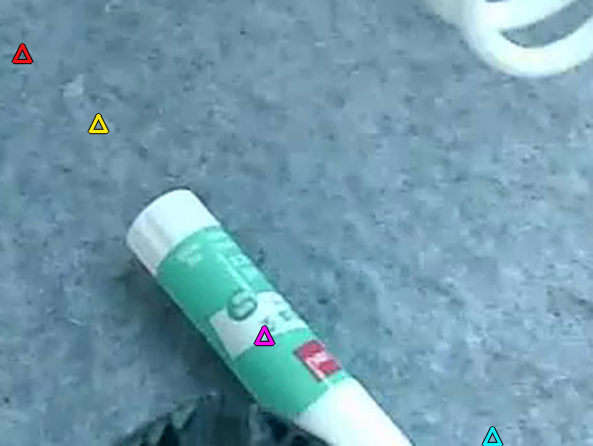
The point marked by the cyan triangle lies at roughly 8.6 in from the camera.
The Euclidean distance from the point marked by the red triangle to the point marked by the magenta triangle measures 4.3 in.
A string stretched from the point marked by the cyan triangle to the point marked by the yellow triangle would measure 5.0 in.
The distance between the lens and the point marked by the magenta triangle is 8.1 in.
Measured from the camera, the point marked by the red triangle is 10.2 in away.
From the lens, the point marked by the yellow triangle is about 9.8 in away.
